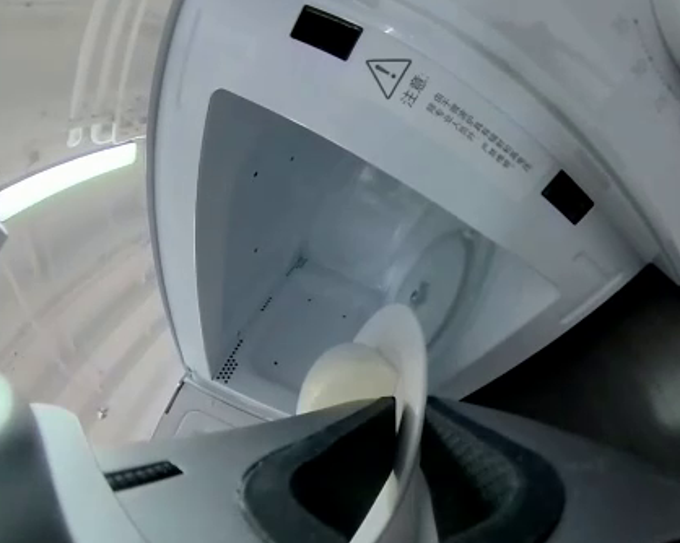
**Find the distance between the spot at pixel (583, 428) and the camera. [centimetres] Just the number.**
7.1

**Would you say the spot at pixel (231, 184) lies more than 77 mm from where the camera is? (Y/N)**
Y

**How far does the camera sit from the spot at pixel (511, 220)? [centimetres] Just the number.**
7.6

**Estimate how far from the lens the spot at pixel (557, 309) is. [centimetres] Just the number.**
9.1

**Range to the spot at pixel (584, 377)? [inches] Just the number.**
3.3

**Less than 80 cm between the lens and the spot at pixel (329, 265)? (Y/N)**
Y

